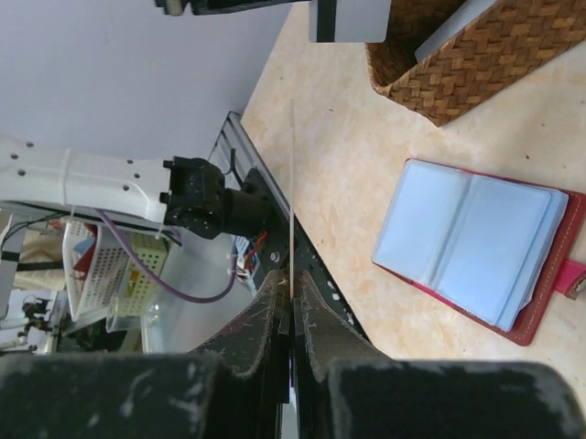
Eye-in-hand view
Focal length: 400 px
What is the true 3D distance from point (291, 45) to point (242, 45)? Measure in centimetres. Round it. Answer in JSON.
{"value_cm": 13}
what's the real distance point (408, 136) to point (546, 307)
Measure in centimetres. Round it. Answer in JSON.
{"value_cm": 19}
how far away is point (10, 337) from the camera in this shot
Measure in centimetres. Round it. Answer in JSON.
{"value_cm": 279}
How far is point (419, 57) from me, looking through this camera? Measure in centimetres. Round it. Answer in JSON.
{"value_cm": 36}
